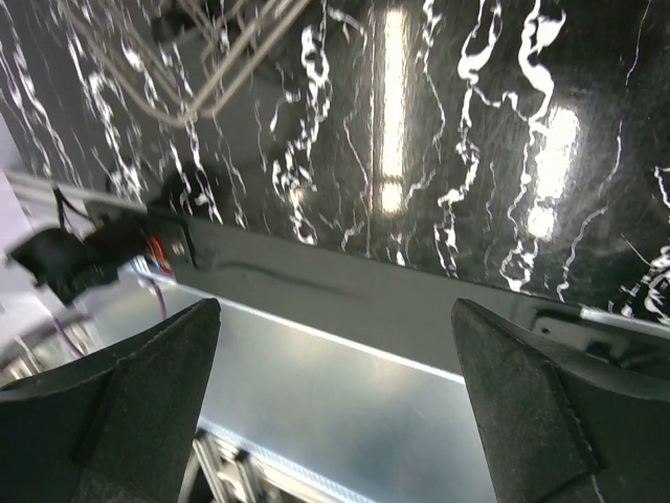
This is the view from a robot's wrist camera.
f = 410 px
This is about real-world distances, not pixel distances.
How far is the spot at x=481, y=348 located from the spot at x=403, y=104?
Answer: Roughly 250 mm.
Which is the closer of the two, the spot at x=575, y=71 or the spot at x=249, y=377?
Answer: The spot at x=575, y=71, it seems.
The spot at x=108, y=329 is how far from the camera?
Answer: 800 mm or so.
Looking at this photo, is the spot at x=403, y=104 or the spot at x=481, y=348 farther from where the picture was taken?
Answer: Looks like the spot at x=403, y=104.
